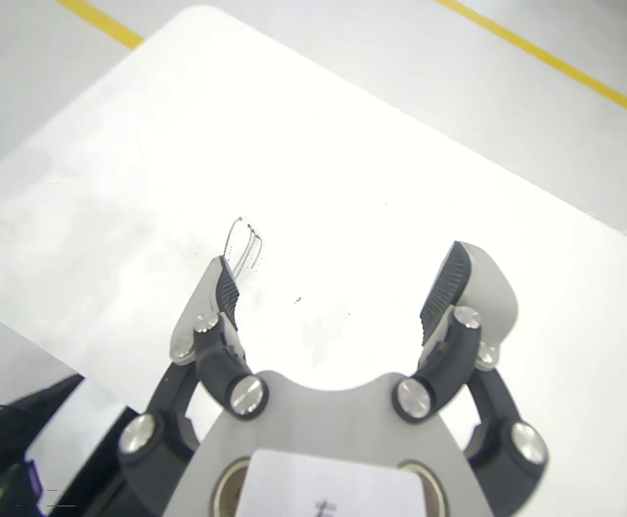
**Question:** Compare the depth of the surface at (84,187) and the surface at (292,61); which is closer to the camera?
**Answer:** The surface at (84,187)

**Question:** Compare the depth of the surface at (113,203) and the surface at (274,78); which is closer to the camera?
**Answer:** The surface at (113,203)

**Question:** Compare the depth of the surface at (459,340) and the surface at (88,171); which is closer to the camera?
**Answer:** The surface at (459,340)

